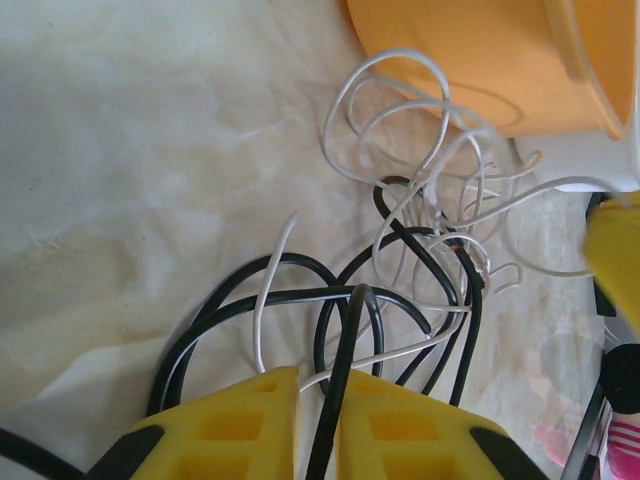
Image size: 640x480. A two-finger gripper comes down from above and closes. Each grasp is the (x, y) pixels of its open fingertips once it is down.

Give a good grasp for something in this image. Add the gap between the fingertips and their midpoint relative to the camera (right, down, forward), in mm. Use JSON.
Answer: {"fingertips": [[236, 239], [262, 353]], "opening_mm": 31, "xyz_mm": [-16, 14, 102]}

